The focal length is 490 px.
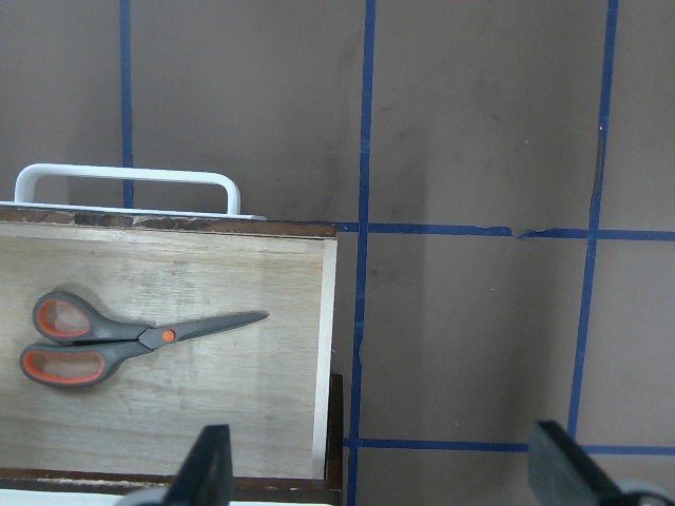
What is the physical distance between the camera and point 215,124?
1.625ft

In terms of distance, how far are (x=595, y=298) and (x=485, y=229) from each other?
140mm

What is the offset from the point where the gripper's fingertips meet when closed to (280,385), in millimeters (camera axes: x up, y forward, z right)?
(-50, 237, -63)

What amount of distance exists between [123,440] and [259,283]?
17.4 centimetres

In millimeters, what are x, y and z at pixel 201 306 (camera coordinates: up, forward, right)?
(-45, 392, -114)

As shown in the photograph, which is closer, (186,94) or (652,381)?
(186,94)

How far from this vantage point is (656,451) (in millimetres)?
538

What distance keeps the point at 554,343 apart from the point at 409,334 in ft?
0.508

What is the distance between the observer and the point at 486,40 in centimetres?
48.1

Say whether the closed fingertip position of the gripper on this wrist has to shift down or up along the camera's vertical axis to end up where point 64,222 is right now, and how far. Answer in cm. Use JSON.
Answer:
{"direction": "up", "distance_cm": 7.8}

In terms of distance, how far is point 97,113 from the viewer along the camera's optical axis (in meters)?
0.495

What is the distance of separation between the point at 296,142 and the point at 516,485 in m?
0.446

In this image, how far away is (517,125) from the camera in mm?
492

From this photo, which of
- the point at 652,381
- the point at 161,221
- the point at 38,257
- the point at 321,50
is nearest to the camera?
the point at 161,221

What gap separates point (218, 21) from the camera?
1.578 ft

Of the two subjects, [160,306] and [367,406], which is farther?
[367,406]

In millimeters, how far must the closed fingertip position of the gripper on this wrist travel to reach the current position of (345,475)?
430

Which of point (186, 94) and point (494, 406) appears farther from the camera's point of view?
point (494, 406)

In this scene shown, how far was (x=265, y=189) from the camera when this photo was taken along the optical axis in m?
0.504

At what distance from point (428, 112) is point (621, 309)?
292 mm

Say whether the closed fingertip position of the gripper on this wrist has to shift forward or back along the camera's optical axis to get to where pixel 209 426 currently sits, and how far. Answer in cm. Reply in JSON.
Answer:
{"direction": "back", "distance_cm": 1.9}

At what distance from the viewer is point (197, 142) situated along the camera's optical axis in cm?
49.8

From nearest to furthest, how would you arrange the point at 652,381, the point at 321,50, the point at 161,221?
the point at 161,221, the point at 321,50, the point at 652,381

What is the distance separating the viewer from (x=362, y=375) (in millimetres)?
529

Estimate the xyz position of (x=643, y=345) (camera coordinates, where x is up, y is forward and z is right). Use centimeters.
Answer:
(-10.2, 52.1, 32.2)

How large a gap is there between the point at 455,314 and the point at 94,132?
1.375 feet

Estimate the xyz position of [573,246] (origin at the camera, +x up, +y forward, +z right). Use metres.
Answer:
(0.004, 0.507, 0.239)
